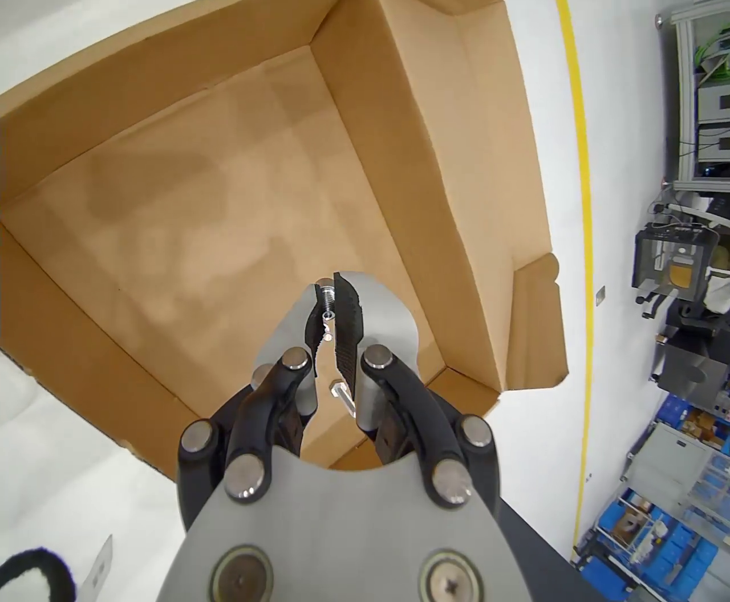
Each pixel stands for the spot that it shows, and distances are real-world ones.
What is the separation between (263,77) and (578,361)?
274.9 cm

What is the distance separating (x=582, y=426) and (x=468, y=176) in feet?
11.39

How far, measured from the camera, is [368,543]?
0.05m

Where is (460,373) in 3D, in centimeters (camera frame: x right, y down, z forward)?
(11.5, 8.7, 28.7)

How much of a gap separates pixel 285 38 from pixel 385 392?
0.615 ft

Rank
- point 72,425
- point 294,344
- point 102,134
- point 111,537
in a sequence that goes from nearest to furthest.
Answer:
1. point 294,344
2. point 102,134
3. point 72,425
4. point 111,537

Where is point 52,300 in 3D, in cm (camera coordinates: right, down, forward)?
(-15.6, 0.4, 13.6)

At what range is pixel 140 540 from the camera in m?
0.21

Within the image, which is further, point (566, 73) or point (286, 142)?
point (566, 73)

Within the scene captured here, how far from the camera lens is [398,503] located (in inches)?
2.12

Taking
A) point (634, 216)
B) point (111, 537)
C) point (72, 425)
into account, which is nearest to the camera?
point (72, 425)

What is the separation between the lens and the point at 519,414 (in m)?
1.90

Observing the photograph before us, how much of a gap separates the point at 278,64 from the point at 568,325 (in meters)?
2.34

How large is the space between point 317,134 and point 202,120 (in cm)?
7.0

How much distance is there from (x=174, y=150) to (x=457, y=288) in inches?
8.15

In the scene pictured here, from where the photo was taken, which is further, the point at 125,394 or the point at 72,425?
the point at 72,425

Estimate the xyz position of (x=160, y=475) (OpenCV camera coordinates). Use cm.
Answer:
(-14.4, 13.9, 20.1)

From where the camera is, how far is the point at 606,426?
2892mm

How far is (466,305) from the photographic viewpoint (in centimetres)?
21.4

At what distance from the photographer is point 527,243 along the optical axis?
1.202 feet

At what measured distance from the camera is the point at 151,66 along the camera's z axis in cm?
10.7

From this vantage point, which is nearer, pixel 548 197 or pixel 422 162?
pixel 422 162

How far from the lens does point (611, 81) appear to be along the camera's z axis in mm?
1369
